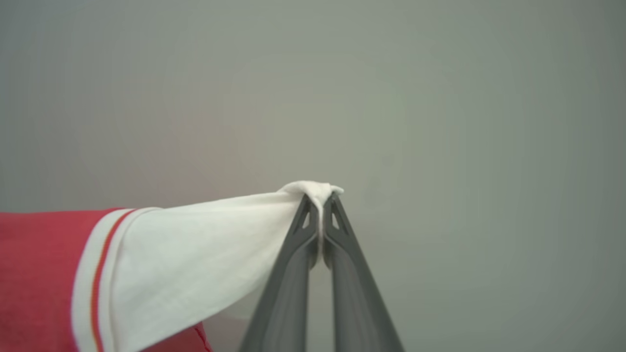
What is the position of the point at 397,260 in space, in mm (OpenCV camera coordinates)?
(96, 96, 269)

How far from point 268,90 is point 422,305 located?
312 mm

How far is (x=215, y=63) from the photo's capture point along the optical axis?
0.893 feet

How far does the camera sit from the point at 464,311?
0.289 metres

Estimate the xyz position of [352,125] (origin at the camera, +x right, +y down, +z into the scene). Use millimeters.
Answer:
(46, -56, 273)

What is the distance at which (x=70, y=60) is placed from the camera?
279mm

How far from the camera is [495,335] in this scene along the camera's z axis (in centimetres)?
29.1

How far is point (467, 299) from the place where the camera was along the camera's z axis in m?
0.284

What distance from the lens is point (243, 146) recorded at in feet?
0.950

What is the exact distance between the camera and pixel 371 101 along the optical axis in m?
0.266

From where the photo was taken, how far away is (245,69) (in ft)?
0.886

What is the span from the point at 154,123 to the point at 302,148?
0.186m

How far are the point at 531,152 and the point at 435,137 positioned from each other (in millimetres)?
108

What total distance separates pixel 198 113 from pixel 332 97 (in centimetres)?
16.1

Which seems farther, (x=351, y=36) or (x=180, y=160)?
(x=180, y=160)

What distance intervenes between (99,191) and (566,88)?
55.5 centimetres

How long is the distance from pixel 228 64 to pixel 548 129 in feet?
1.200

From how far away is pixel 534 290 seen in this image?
265mm

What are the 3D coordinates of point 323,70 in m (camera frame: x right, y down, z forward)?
(0.012, -0.116, 0.263)

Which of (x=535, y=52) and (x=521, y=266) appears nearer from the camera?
(x=535, y=52)
